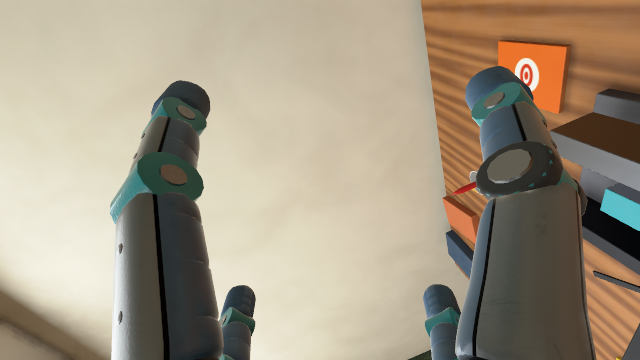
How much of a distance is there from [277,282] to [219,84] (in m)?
0.950

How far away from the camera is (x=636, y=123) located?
16.80 inches

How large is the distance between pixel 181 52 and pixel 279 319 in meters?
1.341

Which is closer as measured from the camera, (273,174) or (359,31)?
(359,31)

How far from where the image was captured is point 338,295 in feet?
5.021

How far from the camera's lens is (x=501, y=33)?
622 millimetres

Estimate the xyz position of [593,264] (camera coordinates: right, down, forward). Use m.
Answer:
(0.622, 0.192, 0.641)

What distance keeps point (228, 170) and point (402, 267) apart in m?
1.055

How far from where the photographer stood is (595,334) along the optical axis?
0.726 m

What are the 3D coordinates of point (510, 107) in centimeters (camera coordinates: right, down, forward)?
(4.8, -1.8, 7.1)

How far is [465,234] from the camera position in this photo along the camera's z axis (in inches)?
45.96

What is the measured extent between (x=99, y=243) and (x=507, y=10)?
57.50 inches

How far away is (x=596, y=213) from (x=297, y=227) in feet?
3.147

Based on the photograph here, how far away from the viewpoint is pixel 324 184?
1.166 meters

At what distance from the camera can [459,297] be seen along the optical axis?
1789mm

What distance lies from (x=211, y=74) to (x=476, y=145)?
86.2 cm

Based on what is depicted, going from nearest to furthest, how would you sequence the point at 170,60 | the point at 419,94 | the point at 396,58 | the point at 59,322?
the point at 170,60, the point at 396,58, the point at 419,94, the point at 59,322

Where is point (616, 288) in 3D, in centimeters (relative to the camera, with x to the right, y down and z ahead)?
(64.0, 23.4, 60.8)

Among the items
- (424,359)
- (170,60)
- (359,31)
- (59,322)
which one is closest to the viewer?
(170,60)

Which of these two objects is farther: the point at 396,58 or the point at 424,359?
the point at 424,359

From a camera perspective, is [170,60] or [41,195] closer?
[170,60]

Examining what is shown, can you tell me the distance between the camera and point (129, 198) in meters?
0.059

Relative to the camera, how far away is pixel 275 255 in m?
1.298
